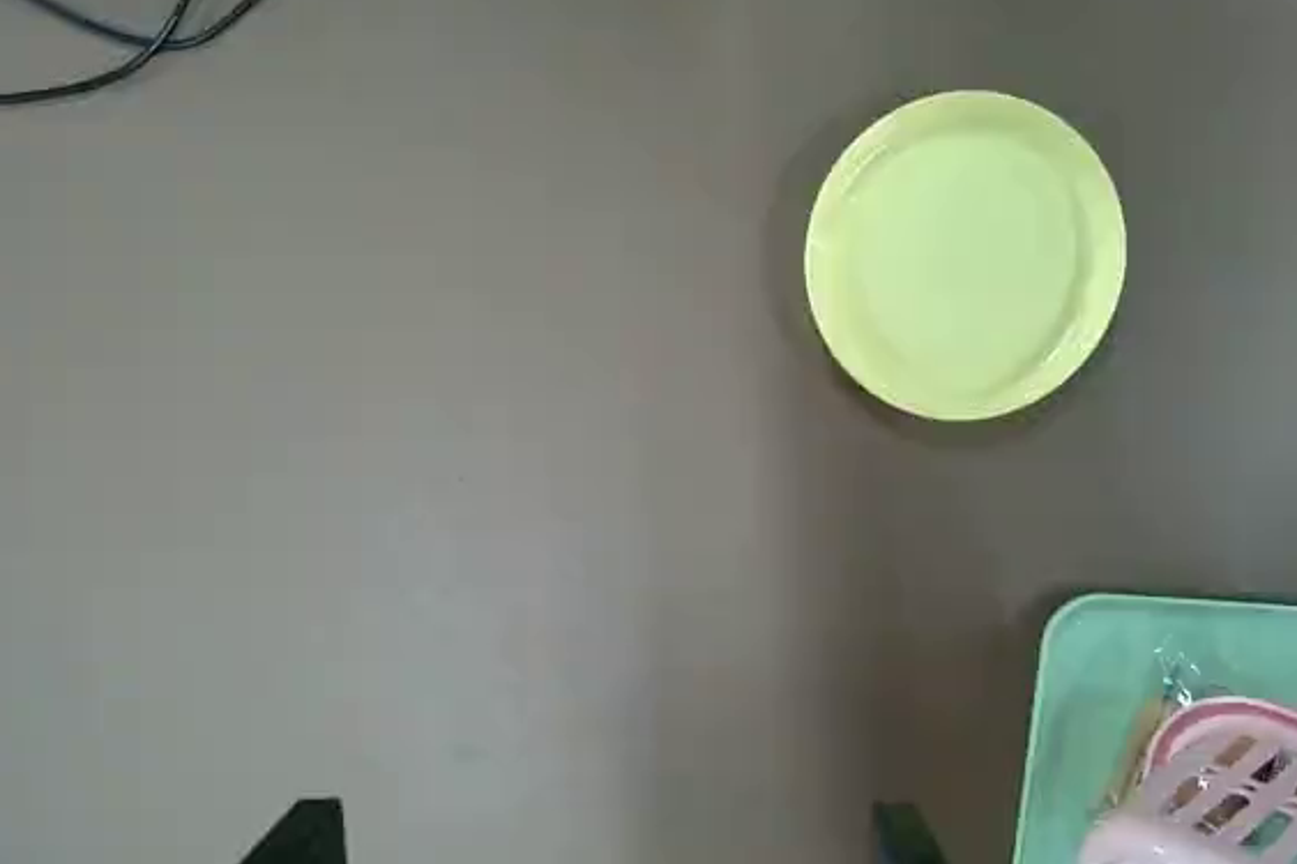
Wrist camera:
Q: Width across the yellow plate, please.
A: Something like 0.186m.
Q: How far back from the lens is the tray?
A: It's roughly 0.563m from the lens.
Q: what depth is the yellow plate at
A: About 0.529m.
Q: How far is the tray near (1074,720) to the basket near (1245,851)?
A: Close to 0.253m.
